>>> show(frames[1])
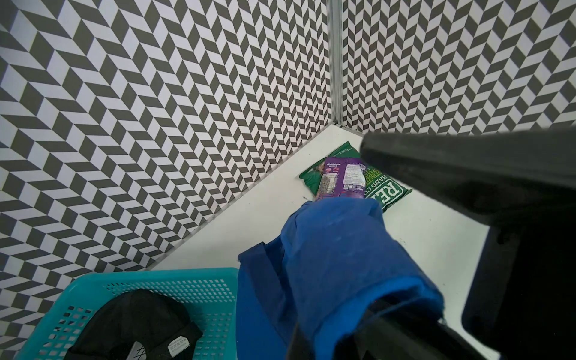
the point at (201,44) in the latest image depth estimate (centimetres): 39
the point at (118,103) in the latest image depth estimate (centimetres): 35
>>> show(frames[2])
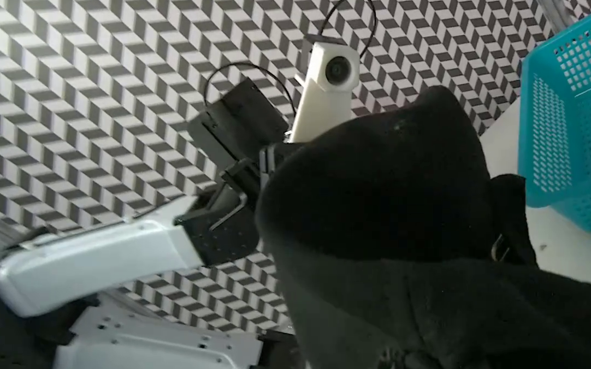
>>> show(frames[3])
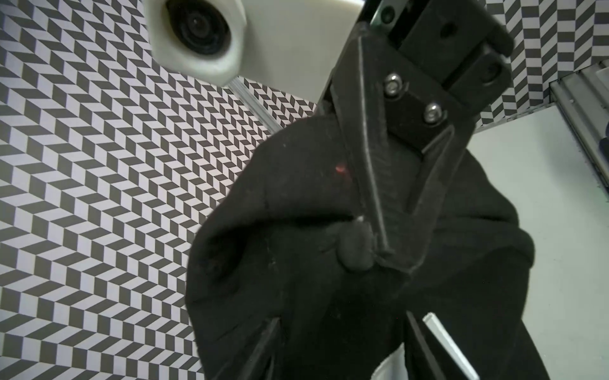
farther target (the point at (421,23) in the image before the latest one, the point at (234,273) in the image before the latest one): point at (234,273) in the image before the latest one
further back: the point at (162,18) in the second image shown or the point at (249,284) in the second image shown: point at (249,284) in the second image shown
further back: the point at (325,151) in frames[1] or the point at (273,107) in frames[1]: point at (325,151) in frames[1]
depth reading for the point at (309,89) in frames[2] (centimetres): 28
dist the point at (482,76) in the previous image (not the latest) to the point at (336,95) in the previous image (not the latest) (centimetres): 57
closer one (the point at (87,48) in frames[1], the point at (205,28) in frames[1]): point at (87,48) in frames[1]
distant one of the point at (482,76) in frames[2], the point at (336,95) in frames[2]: point at (482,76) in frames[2]
